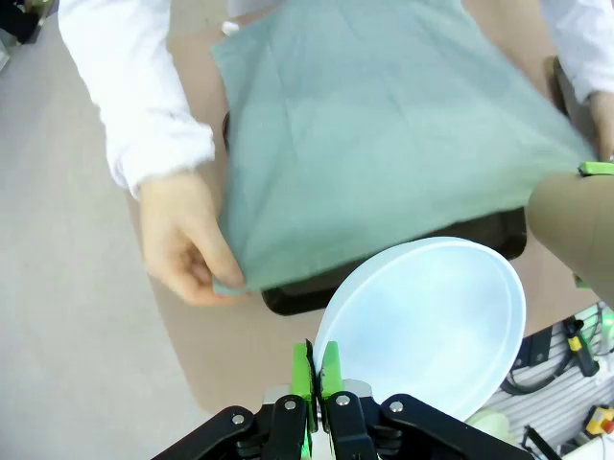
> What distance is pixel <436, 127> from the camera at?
17.3 inches.
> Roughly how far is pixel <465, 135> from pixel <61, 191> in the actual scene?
53.0 inches.
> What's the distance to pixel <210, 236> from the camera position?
11.8 inches.
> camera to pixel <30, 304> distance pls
45.9 inches.
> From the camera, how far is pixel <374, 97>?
17.3 inches.
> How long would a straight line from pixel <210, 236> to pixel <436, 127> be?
13.2 inches.
